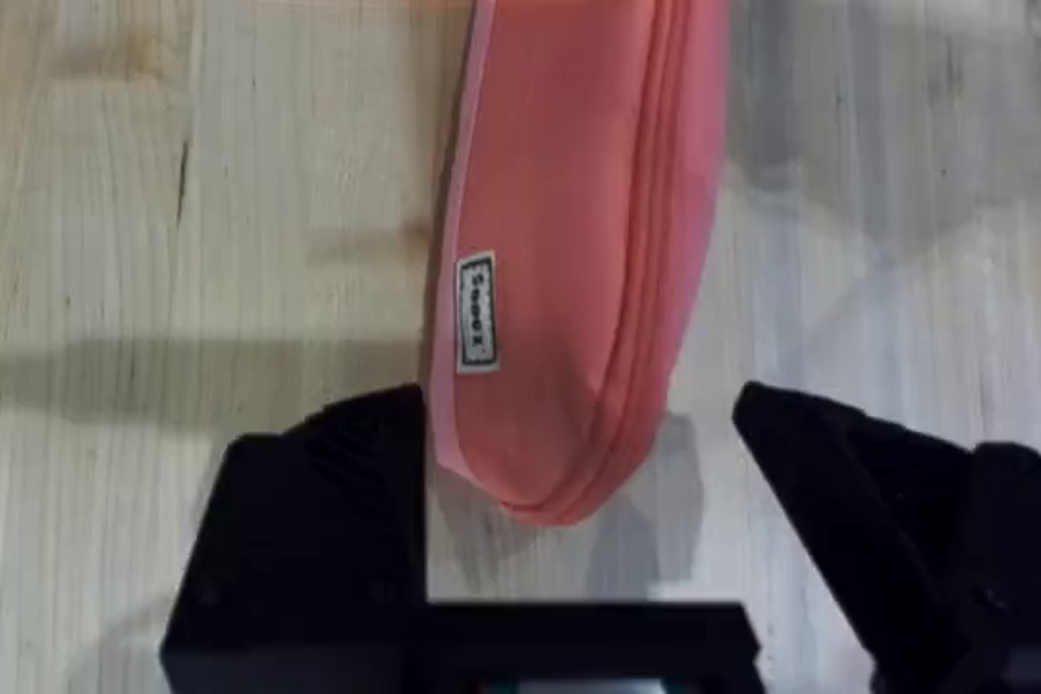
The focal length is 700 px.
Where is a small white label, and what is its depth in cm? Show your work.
Location: (475, 311)
Edges: (478, 253), (478, 371)
Span in pixels = 371 - 253 = 118 px
True span ≈ 3.7 cm
Distance from the camera = focal length * true span / span in pixels = 700 * 3.7 / 118 = 21.9 cm
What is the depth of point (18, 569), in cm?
22.4
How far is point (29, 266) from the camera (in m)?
0.23
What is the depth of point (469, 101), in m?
0.24
